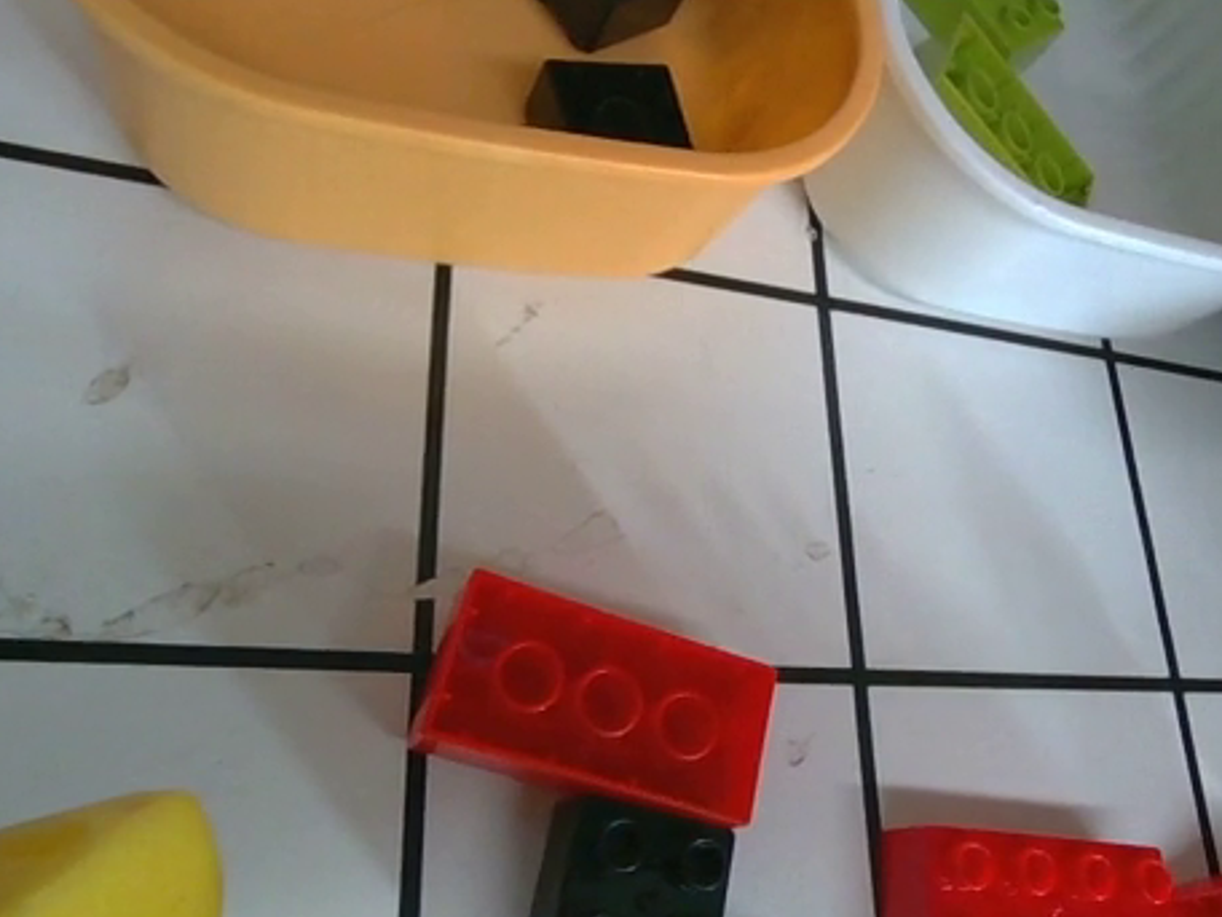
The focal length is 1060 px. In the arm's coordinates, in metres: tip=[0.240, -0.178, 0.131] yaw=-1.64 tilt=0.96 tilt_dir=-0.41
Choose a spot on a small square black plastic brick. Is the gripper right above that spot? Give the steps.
Small square black plastic brick: pixel (628, 910)
Where the gripper would land: (444, 892)
Error right in the image ≈ 0.029 m
Error up in the image ≈ -0.003 m
Image right, in the arm's axes = (cos(yaw), sin(yaw)) = (cos(-1.64), sin(-1.64)) = (-0.069, -0.998)
Image up, in the arm's axes = (-sin(yaw), cos(yaw)) = (0.998, -0.069)
Move = error right · image right + error up · image up = 0.029 · (-0.069, -0.998) + (-0.003) · (0.998, -0.069) = (-0.005, -0.029) m
Goal = tip + move = (0.240, -0.178) + (-0.005, -0.029) = (0.235, -0.207) m
Length of the move = √((-0.005)² + (-0.029)²) = 0.029 m
Lined up (within 0.02 m)? 0.029 ≥ 0.02, so no
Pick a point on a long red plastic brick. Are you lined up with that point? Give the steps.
Long red plastic brick: pixel (556, 693)
Where the gripper would land: (444, 892)
Error right in the image ≈ 0.013 m
Error up in the image ≈ 0.034 m
Image right, in the arm's axes = (cos(yaw), sin(yaw)) = (cos(-1.64), sin(-1.64)) = (-0.069, -0.998)
Image up, in the arm's axes = (-sin(yaw), cos(yaw)) = (0.998, -0.069)
Move = error right · image right + error up · image up = 0.013 · (-0.069, -0.998) + 0.034 · (0.998, -0.069) = (0.033, -0.015) m
Goal = tip + move = (0.240, -0.178) + (0.033, -0.015) = (0.273, -0.193) m
Length of the move = √(0.033² + (-0.015)²) = 0.036 m
Lined up (within 0.02 m)? 0.036 ≥ 0.02, so no
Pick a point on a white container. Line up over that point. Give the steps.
White container: pixel (1188, 79)
Where the gripper would land: (444, 892)
Error right in the image ≈ 0.211 m
Error up in the image ≈ 0.254 m
Image right, in the arm's axes = (cos(yaw), sin(yaw)) = (cos(-1.64), sin(-1.64)) = (-0.069, -0.998)
Image up, in the arm's axes = (-sin(yaw), cos(yaw)) = (0.998, -0.069)
Move = error right · image right + error up · image up = 0.211 · (-0.069, -0.998) + 0.254 · (0.998, -0.069) = (0.239, -0.228) m
Goal = tip + move = (0.240, -0.178) + (0.239, -0.228) = (0.479, -0.406) m
Length of the move = √(0.239² + (-0.228)²) = 0.330 m
Already lined up (within 0.02 m)? 0.330 ≥ 0.02, so no
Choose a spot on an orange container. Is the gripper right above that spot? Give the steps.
Orange container: pixel (317, 17)
Where the gripper would land: (444, 892)
Error right in the image ≈ -0.052 m
Error up in the image ≈ 0.190 m
Image right, in the arm's axes = (cos(yaw), sin(yaw)) = (cos(-1.64), sin(-1.64)) = (-0.069, -0.998)
Image up, in the arm's axes = (-sin(yaw), cos(yaw)) = (0.998, -0.069)
Move = error right · image right + error up · image up = -0.052 · (-0.069, -0.998) + 0.190 · (0.998, -0.069) = (0.193, 0.039) m
Goal = tip + move = (0.240, -0.178) + (0.193, 0.039) = (0.433, -0.139) m
Length of the move = √(0.193² + 0.039²) = 0.197 m
Lined up (within 0.02 m)? 0.197 ≥ 0.02, so no
